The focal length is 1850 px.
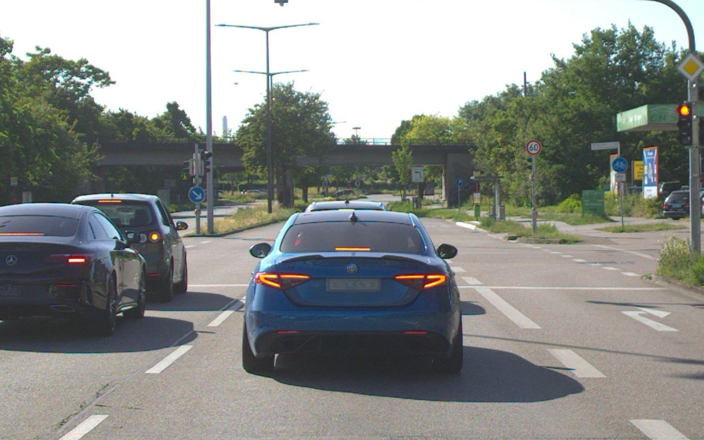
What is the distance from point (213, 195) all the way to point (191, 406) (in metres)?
58.0

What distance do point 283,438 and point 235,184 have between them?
196 ft

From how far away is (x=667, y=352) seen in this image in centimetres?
1872

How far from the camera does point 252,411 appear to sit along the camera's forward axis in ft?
43.5

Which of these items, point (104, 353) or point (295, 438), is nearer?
point (295, 438)

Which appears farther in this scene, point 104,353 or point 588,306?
point 588,306

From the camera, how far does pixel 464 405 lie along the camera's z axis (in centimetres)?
1376

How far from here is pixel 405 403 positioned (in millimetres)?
13959

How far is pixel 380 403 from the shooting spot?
13834mm

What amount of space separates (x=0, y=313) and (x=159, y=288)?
400 centimetres

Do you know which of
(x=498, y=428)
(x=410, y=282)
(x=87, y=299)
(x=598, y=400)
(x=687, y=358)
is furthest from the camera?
(x=87, y=299)

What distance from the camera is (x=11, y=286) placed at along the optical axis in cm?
1926

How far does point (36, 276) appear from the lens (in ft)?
63.8

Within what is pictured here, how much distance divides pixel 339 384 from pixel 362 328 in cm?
50

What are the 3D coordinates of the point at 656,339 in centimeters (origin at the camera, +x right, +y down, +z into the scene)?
(334, 131, 2019)

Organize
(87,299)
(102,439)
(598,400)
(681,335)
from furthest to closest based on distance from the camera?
(681,335), (87,299), (598,400), (102,439)

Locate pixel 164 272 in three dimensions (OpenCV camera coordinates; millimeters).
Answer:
(-2647, 739, 26125)

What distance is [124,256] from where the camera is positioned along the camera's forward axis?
19245mm

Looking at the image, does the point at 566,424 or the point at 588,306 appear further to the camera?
the point at 588,306

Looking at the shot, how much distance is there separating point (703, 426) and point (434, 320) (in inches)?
125

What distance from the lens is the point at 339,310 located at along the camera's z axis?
1525cm

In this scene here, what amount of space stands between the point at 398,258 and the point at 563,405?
7.28ft

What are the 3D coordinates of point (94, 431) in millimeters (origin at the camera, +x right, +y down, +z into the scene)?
(-1675, 1370, 12060)
